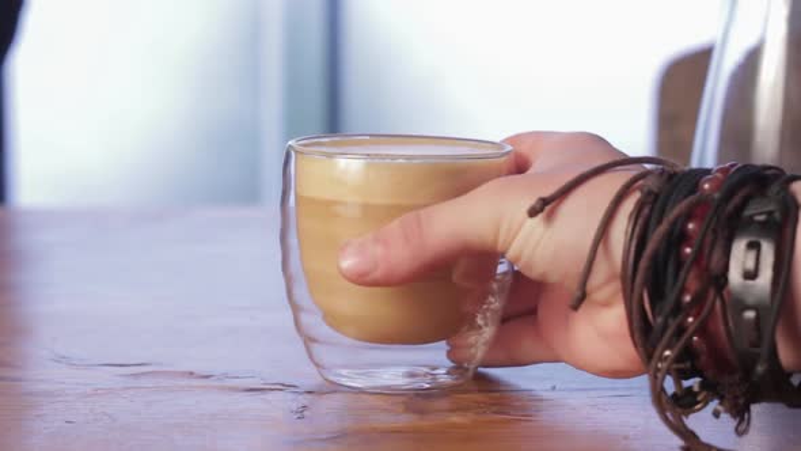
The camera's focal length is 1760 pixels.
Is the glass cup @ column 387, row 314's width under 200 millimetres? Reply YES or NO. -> YES
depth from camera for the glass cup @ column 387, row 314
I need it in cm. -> approximately 62.1 centimetres
